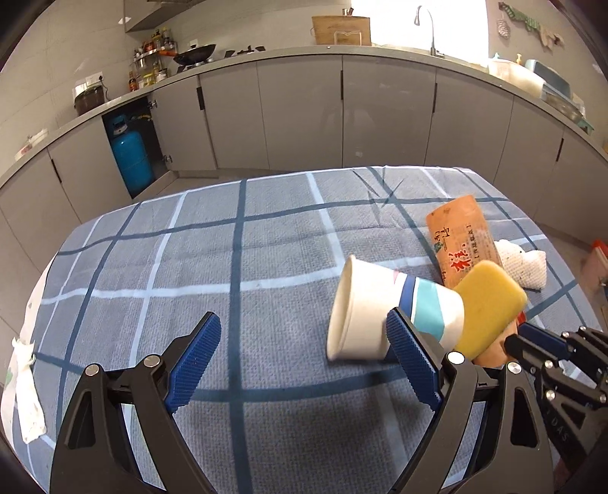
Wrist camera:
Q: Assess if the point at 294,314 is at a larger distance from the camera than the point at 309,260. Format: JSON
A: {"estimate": false}
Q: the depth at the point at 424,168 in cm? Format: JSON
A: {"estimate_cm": 37.0}
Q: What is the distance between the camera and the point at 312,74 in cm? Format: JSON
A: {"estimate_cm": 86.5}
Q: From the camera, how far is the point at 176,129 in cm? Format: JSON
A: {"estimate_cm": 125.7}
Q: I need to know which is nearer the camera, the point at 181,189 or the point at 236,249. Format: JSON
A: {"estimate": "point at 236,249"}
